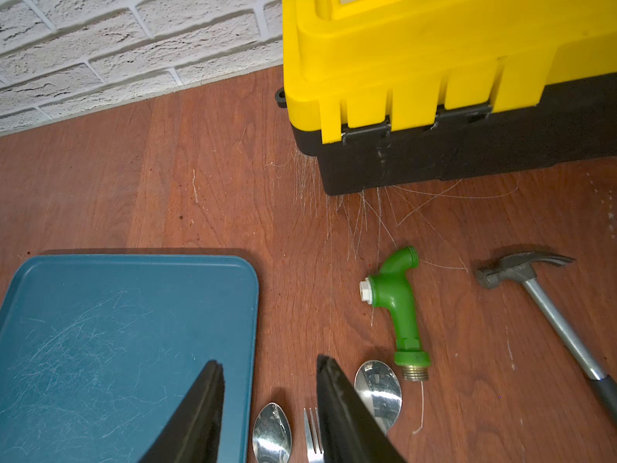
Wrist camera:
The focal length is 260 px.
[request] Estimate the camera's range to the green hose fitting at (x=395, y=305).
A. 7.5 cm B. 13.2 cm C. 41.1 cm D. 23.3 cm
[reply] D. 23.3 cm
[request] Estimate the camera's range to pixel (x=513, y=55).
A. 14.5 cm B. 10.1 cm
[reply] A. 14.5 cm
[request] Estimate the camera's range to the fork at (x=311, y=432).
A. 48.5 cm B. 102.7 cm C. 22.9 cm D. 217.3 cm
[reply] C. 22.9 cm
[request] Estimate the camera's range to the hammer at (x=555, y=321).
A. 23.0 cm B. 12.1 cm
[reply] A. 23.0 cm
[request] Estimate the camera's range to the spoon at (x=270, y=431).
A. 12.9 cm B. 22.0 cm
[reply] B. 22.0 cm
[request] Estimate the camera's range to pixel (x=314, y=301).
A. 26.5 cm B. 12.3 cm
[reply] A. 26.5 cm
